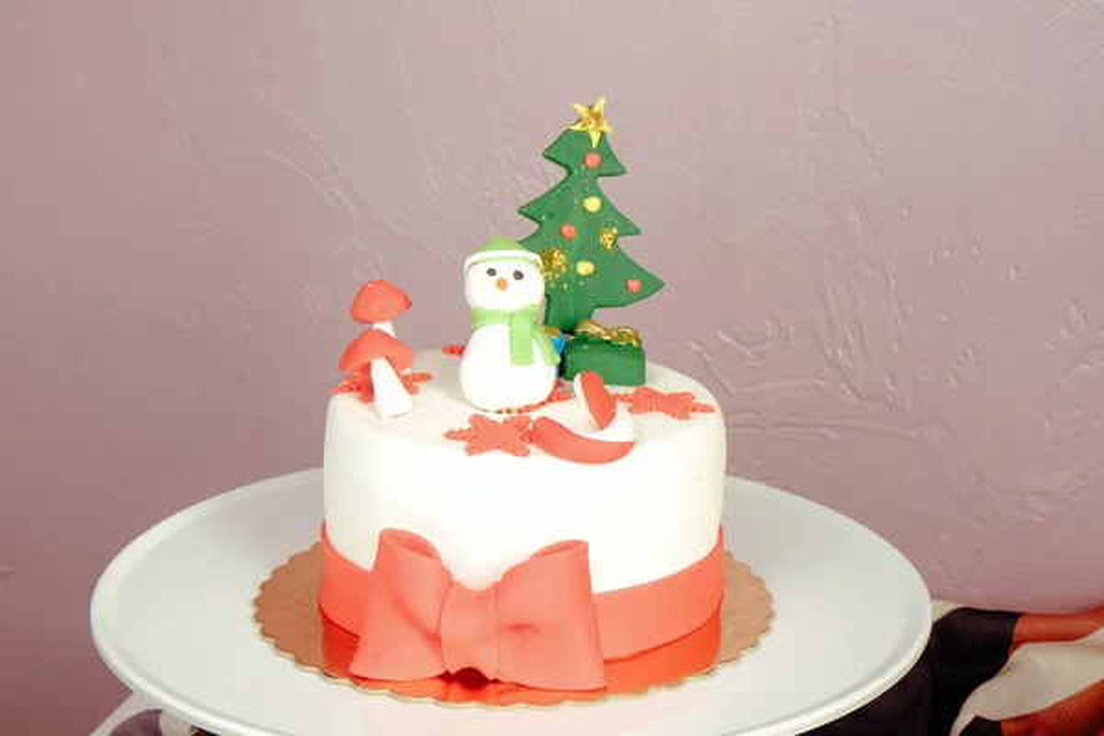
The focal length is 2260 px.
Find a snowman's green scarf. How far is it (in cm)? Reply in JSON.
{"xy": [519, 333], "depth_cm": 114.1}
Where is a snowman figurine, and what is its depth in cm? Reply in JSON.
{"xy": [506, 330], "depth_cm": 114.8}
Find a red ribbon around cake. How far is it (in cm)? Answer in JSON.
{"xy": [506, 615], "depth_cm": 109.4}
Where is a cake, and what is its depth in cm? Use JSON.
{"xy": [523, 464], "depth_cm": 109.6}
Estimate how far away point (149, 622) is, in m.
1.16
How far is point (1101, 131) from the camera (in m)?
1.40
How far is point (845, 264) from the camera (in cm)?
147.6
